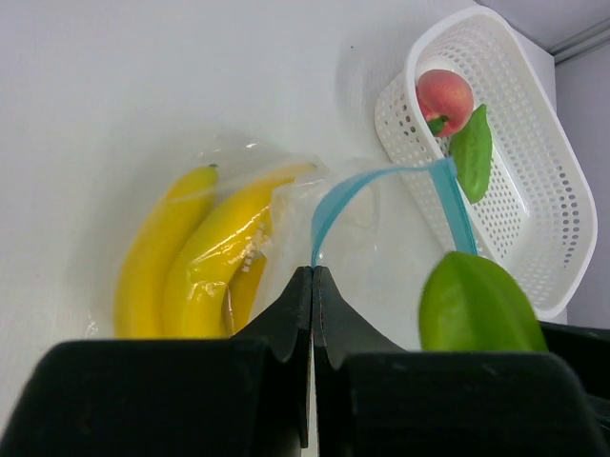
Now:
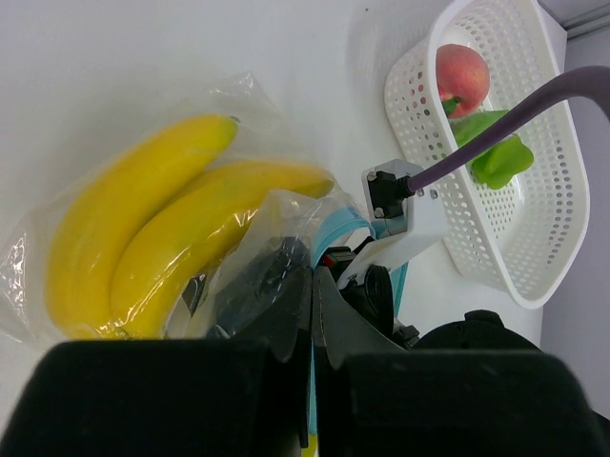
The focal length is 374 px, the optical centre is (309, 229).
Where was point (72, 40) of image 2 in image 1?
[90, 86]
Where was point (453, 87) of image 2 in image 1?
[437, 106]
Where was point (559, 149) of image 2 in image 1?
[556, 161]
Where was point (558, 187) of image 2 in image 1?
[561, 198]
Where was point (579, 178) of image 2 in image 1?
[581, 188]
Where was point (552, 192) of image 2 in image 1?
[556, 204]
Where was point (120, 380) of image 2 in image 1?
on the gripper
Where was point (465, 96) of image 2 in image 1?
[451, 114]
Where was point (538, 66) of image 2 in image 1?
[522, 84]
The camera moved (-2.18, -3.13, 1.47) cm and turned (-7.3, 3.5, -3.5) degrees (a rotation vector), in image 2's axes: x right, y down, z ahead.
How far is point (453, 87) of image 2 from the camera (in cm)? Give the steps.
In image 1: (437, 106)
Lens distortion: small
Corrected for the turn = (437, 106) rotated by (7.3, -3.5, 3.5) degrees = (427, 62)
Disparity in x = 427 - 453 = -26 px
Pixels from centre = 427 - 309 = 118 px
Depth = (focal length × move right - pixels from centre × move ahead) / disparity = (374 × (-2.18) - 118 × 1.47) / (-26) = (-815.32 - 173.46) / (-26) = -988.78 / (-26) = 38.0 cm
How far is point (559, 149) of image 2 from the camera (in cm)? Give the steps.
In image 1: (556, 161)
Lens distortion: small
Corrected for the turn = (556, 161) rotated by (7.3, -3.5, 3.5) degrees = (536, 129)
Disparity in x = 536 - 559 = -23 px
Pixels from centre = 536 - 309 = 227 px
Depth = (focal length × move right - pixels from centre × move ahead) / disparity = (374 × (-2.18) - 227 × 1.47) / (-23) = (-815.32 - 333.69) / (-23) = -1149.01 / (-23) = 50.0 cm
